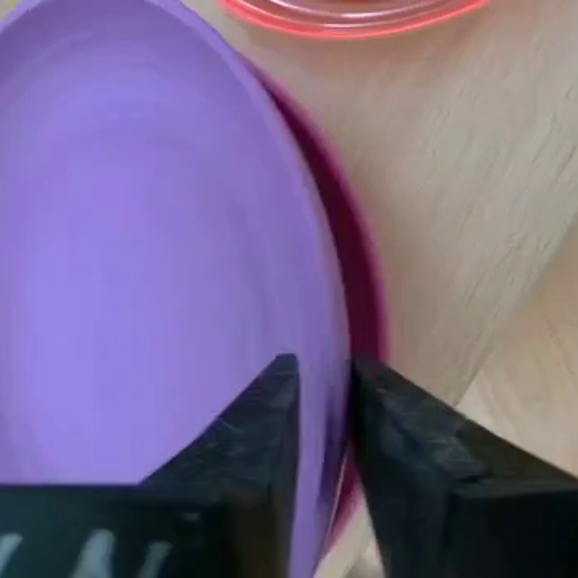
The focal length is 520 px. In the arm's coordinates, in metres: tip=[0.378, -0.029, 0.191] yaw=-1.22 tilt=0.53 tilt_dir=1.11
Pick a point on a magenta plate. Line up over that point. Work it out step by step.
Magenta plate: pixel (357, 273)
Where the gripper would land: (325, 385)
Error right in the picture ≈ -0.001 m
Error up in the picture ≈ 0.026 m
Picture right, in the arm's axes = (cos(yaw), sin(yaw)) = (cos(-1.22), sin(-1.22)) = (0.344, -0.939)
Picture up, in the arm's axes = (-sin(yaw), cos(yaw)) = (0.939, 0.344)
Move = error right × picture right + error up × picture up = -0.001 × (0.344, -0.939) + 0.026 × (0.939, 0.344) = (0.024, 0.010) m
Goal = tip + move = (0.378, -0.029) + (0.024, 0.010) = (0.402, -0.019) m
Length of the move = √(0.024² + 0.010²) = 0.026 m
Lined up to begin with (within 0.02 m)? 0.026 ≥ 0.02, so no
